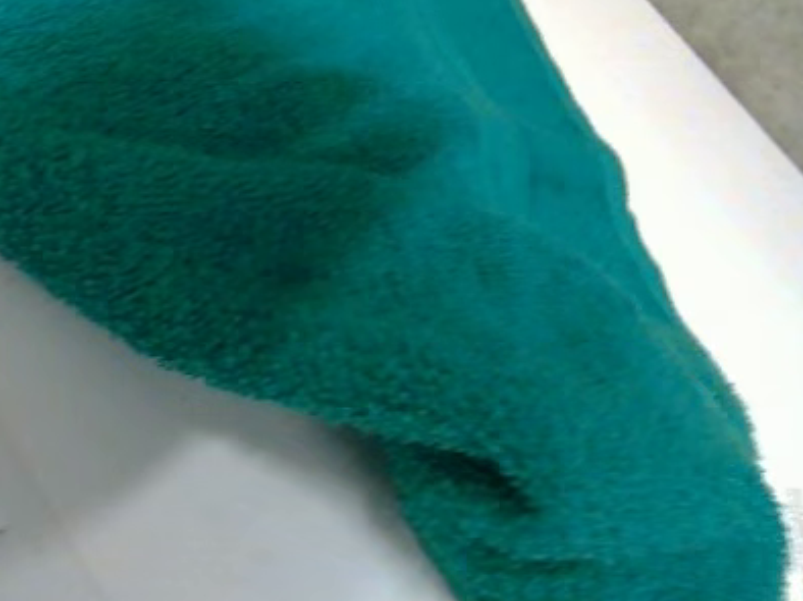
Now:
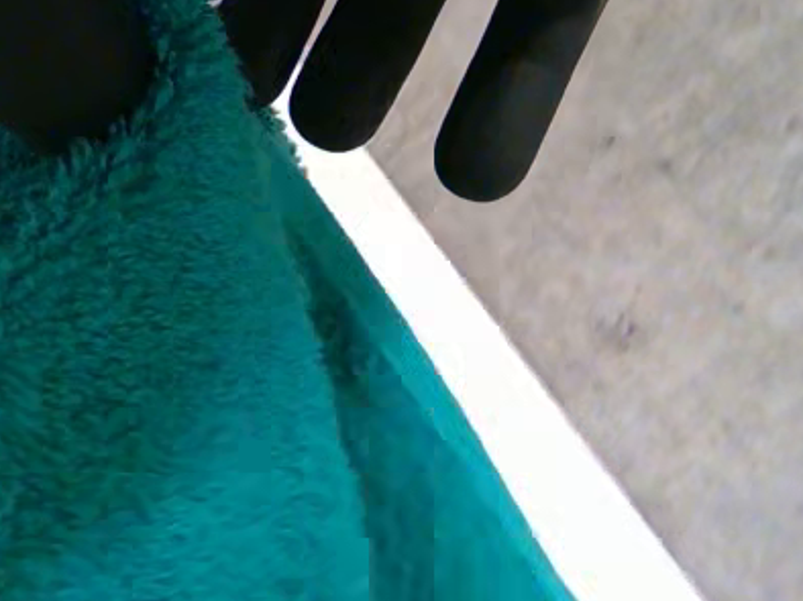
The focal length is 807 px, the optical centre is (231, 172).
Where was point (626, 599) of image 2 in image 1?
[689, 120]
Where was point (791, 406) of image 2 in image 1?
out of view
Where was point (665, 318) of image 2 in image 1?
out of view
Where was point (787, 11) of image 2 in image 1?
out of view
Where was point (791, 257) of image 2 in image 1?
out of view
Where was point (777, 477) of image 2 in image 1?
out of view
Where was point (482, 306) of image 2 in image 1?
out of view
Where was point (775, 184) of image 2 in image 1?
out of view
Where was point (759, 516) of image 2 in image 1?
out of view
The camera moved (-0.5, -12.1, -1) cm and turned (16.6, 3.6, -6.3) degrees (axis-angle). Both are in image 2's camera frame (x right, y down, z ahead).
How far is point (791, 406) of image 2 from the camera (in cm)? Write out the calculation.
Match in image 1: out of view, so can't triangulate
Depth ≈ 51.0 cm
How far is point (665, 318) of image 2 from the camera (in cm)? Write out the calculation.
Match in image 1: out of view, so can't triangulate
Depth ≈ 55.4 cm
